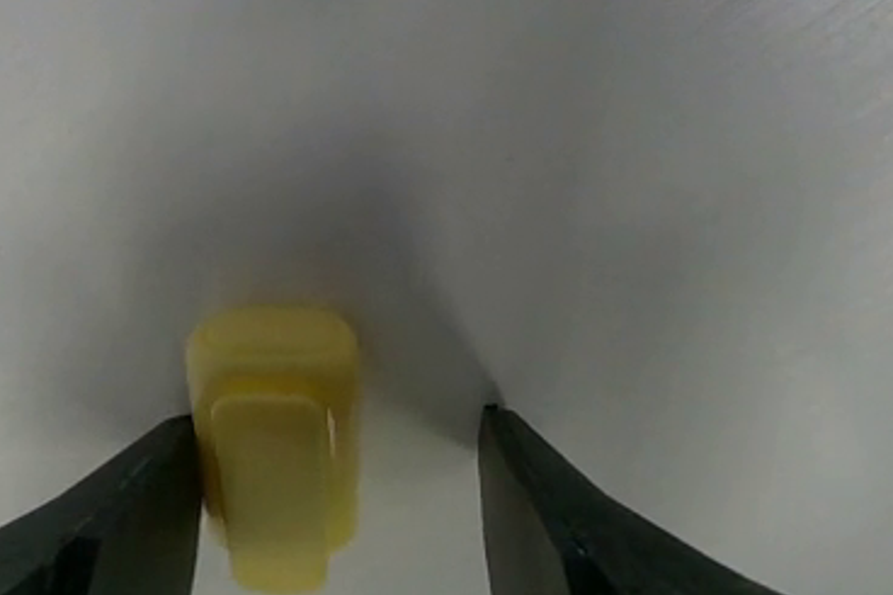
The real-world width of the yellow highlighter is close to 22 mm.
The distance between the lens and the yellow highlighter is 133 mm.
